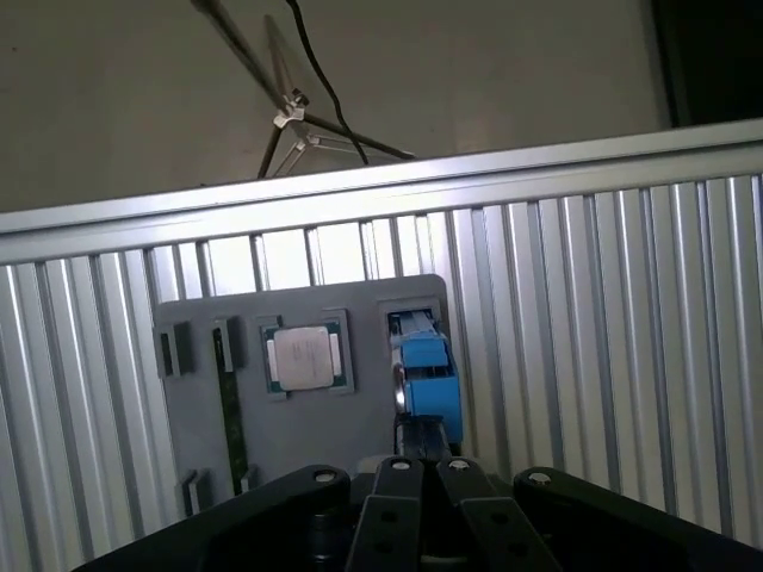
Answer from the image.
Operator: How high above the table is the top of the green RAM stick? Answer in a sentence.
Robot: The top of the green RAM stick is 3.2 cm above the table.
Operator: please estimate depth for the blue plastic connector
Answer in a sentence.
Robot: The depth at the blue plastic connector is 18.4 cm.
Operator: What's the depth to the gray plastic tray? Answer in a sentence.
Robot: From where the picture was taken, the gray plastic tray is about 33.3 cm away.
